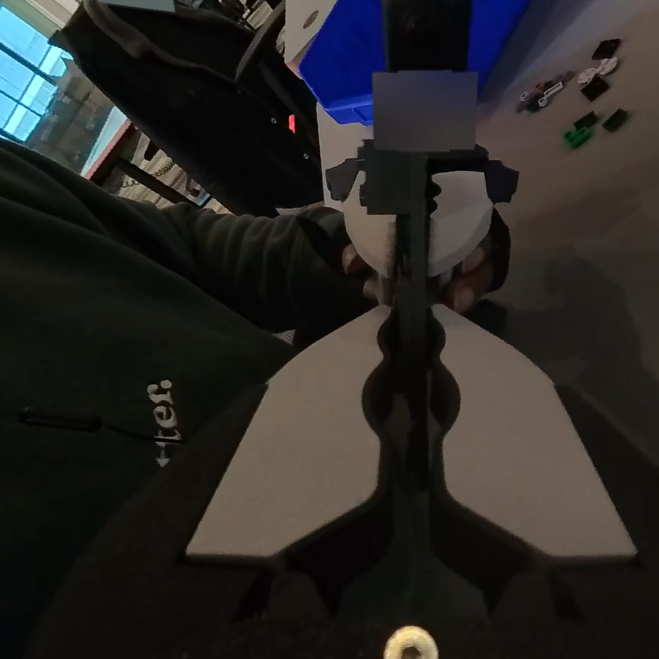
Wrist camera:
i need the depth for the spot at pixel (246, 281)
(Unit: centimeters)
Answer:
37.8
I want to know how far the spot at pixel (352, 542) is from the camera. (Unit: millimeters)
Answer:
69
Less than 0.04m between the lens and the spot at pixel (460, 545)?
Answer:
No
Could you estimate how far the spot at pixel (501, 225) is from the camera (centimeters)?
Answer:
27.5
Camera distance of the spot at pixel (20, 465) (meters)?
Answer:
0.214
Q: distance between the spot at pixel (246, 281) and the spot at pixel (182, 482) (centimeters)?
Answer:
30.7
